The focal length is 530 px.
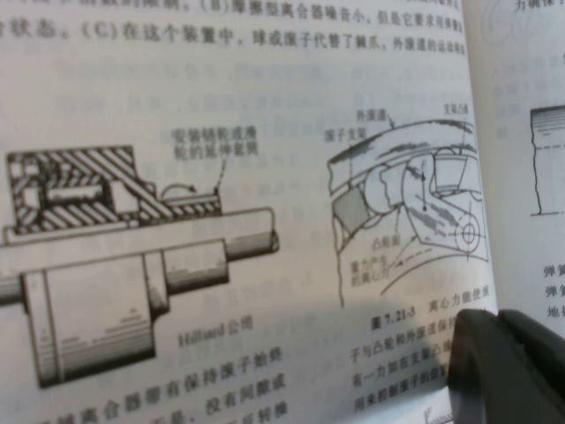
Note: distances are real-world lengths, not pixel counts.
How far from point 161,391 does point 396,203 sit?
0.07m

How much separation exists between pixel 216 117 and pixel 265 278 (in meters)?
0.04

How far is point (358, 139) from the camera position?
0.13 m

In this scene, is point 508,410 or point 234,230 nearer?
point 508,410

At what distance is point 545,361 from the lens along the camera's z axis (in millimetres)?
89

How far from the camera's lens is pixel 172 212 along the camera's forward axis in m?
0.11

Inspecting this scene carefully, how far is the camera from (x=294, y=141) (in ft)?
0.40

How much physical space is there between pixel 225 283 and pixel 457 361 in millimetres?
49

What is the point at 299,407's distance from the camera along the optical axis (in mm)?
121

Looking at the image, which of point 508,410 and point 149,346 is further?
point 149,346

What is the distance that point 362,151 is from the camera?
0.13 meters

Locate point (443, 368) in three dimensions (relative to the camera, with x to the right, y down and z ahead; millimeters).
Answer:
(43, 39, 140)

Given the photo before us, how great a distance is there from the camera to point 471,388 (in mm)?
94

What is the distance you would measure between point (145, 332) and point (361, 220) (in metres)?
0.06

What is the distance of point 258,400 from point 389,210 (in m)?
0.06

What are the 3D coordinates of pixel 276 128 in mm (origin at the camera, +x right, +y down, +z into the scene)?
(-1, -20, 120)

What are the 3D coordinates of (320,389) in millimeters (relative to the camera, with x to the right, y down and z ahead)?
(9, 39, 123)

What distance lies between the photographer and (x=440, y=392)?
0.459 ft

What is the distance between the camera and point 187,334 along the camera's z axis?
10.9 centimetres

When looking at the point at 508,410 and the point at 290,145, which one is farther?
the point at 290,145

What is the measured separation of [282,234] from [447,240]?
4.9 centimetres
